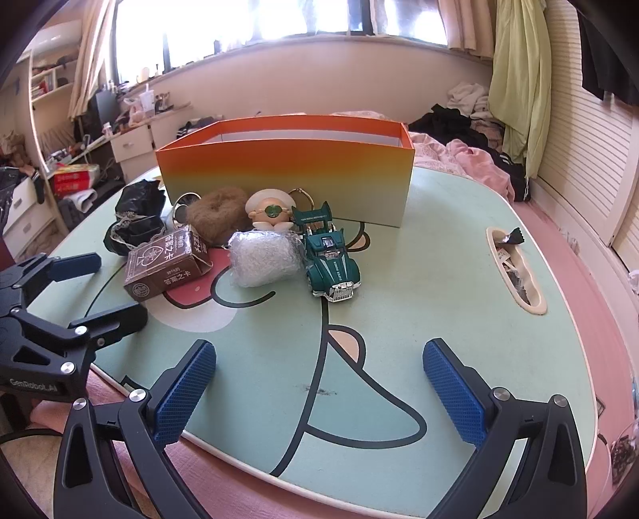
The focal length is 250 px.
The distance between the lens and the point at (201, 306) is 150 millimetres.
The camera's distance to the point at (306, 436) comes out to 93 millimetres.
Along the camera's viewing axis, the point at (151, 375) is 109 millimetres out.
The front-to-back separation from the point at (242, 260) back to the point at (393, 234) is 52 millimetres.
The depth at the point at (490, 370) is 109 millimetres.
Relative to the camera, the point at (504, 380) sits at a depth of 102 millimetres.
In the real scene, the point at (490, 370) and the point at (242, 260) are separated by 167 millimetres, point to point.
